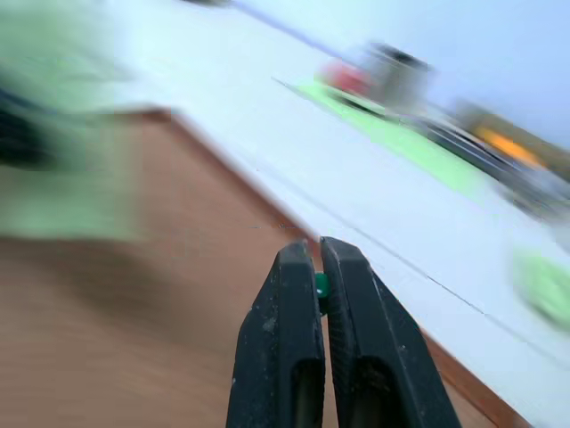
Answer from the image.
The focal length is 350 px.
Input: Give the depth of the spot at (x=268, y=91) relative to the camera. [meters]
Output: 0.465 m
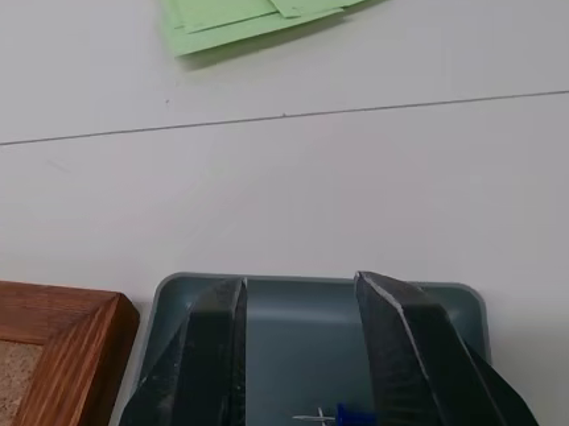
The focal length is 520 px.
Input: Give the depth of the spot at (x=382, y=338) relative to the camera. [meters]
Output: 0.083 m
